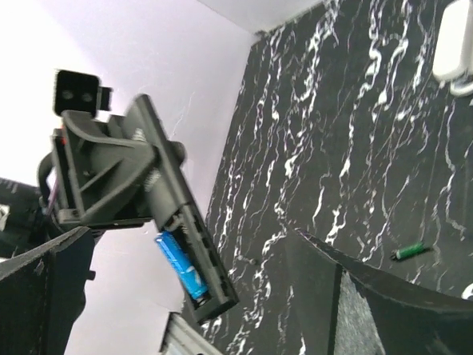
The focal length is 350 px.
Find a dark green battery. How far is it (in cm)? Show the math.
Pixel: (418, 248)
Edges: (391, 258), (425, 245)
Span in pixels = sqrt((425 - 391)**2 + (258 - 245)**2) = 36 px
Real span ~ 3.9 cm
Distance = focal length * real span / span in pixels = 350 * 3.9 / 36 = 37.9 cm
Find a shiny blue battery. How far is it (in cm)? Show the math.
Pixel: (192, 281)
Edges: (161, 233), (201, 296)
Span in pixels = sqrt((201 - 161)**2 + (296 - 233)**2) = 75 px
Real span ~ 4.3 cm
Distance = focal length * real span / span in pixels = 350 * 4.3 / 75 = 20.1 cm
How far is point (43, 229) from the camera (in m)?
0.321
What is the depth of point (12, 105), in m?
0.660
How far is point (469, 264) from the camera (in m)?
0.341
